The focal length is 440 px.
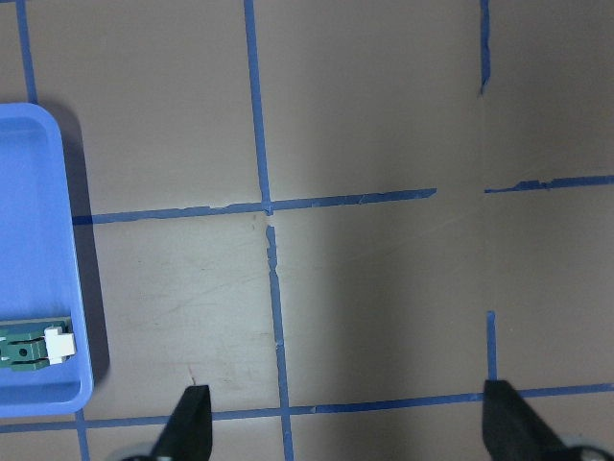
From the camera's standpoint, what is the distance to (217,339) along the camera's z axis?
19.94 inches

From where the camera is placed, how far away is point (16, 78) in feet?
1.55

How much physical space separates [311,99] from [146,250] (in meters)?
0.24

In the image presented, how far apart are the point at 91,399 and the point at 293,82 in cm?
42.6

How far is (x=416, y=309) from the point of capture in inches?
19.70

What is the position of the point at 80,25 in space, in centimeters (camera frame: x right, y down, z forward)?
(-24.0, -21.6, 46.4)

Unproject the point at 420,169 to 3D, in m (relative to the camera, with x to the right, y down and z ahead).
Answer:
(0.120, -0.068, 0.481)

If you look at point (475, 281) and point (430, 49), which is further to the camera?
point (475, 281)

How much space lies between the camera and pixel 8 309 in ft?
1.64

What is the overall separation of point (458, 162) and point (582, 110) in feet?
0.47

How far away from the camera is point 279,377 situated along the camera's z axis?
51.2cm

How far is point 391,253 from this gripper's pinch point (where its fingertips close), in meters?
0.34

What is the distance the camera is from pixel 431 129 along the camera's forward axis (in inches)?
18.71

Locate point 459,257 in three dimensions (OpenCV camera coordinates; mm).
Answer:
(165, 28, 493)

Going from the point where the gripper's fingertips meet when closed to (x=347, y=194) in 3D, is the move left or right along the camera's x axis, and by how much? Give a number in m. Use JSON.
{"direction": "right", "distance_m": 0.029}

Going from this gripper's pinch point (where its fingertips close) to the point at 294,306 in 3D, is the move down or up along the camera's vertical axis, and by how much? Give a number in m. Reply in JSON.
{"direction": "down", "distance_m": 0.027}

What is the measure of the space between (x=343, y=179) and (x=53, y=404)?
15.72 inches

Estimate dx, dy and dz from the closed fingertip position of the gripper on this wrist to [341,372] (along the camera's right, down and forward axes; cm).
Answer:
(2.4, 10.3, 35.0)

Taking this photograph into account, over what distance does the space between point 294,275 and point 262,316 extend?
60mm

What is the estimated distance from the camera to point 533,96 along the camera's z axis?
1.543 ft

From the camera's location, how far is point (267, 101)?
473 mm

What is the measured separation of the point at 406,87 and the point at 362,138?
7.0 cm

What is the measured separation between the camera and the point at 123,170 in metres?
0.48

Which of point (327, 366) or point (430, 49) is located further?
point (327, 366)
